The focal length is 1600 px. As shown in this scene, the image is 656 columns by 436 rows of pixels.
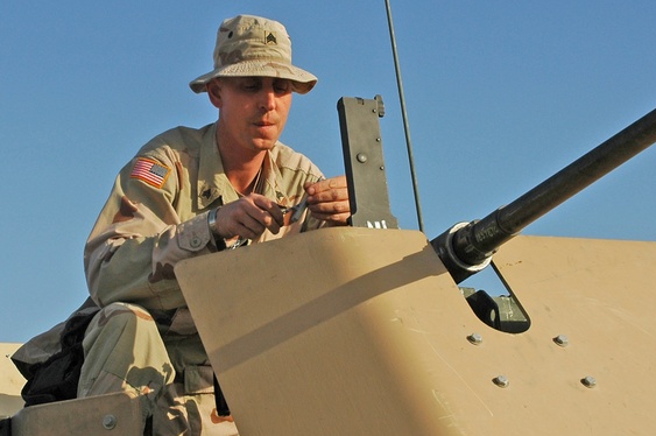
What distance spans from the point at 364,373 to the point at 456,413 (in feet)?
0.80

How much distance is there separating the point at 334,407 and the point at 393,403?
0.14 metres

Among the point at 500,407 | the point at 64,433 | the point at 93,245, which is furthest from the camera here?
the point at 93,245

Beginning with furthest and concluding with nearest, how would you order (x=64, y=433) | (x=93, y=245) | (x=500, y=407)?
(x=93, y=245) > (x=64, y=433) > (x=500, y=407)

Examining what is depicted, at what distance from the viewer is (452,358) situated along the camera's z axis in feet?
13.1

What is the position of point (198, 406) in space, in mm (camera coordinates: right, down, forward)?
(-385, 561, 4744)

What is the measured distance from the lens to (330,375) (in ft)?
12.8

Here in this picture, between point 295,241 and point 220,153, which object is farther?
point 220,153

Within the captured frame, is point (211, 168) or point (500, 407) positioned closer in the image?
point (500, 407)

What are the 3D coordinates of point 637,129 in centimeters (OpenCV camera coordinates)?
(77, -22, 400)

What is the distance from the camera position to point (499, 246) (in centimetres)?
429

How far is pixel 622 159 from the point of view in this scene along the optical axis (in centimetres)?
406

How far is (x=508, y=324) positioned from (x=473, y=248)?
0.22 m

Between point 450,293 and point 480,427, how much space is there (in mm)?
492

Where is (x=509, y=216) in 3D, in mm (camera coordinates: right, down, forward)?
(471, -4, 4170)

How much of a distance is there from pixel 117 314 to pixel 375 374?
1.42 m

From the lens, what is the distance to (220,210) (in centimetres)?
494

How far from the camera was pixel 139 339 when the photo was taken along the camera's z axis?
4996 millimetres

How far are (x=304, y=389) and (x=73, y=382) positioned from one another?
1.48m

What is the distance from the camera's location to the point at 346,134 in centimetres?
436

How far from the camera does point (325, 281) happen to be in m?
4.11

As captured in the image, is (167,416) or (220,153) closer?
(167,416)

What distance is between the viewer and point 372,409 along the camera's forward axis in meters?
3.83
